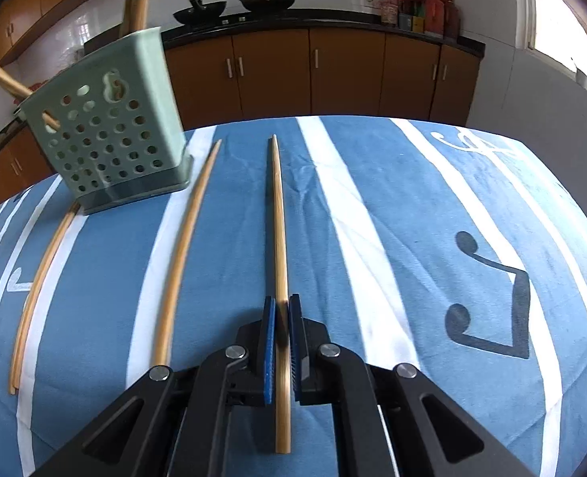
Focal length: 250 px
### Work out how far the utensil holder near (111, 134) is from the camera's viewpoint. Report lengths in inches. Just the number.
5.7

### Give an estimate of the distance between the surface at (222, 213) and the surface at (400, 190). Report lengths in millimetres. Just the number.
150

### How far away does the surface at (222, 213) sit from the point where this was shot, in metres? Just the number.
0.182

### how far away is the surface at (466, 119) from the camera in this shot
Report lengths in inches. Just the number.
51.8

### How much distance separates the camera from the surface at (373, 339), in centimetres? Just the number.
11.9

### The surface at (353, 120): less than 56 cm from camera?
yes

